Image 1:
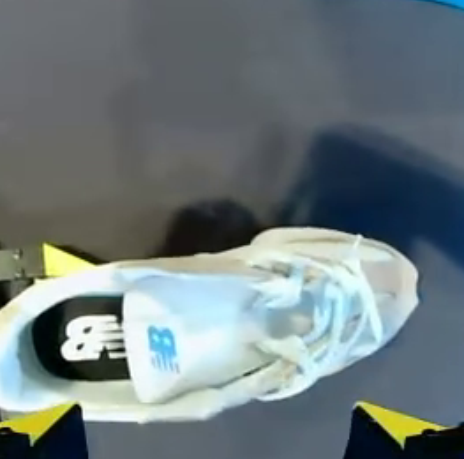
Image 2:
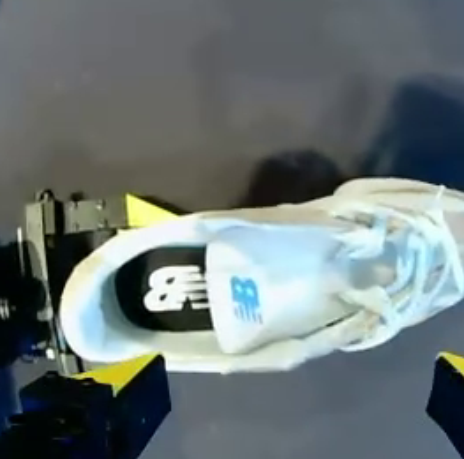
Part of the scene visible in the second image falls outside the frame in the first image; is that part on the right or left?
left

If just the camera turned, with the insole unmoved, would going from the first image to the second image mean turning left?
yes

